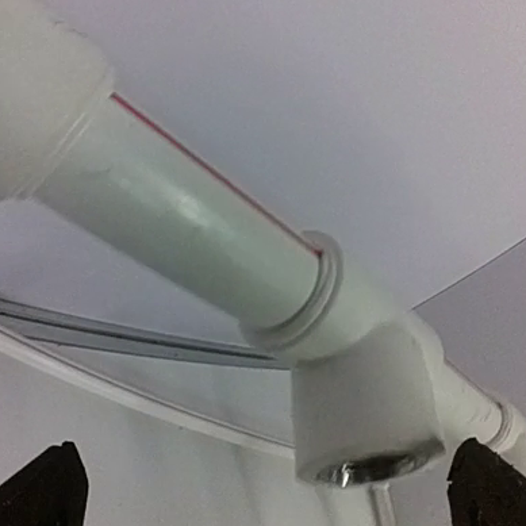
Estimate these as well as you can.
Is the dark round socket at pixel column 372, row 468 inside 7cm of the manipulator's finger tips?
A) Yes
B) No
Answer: A
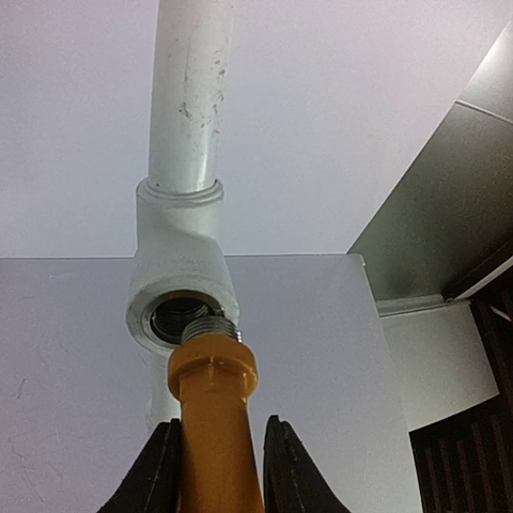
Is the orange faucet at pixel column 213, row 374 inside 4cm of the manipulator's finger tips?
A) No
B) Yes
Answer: B
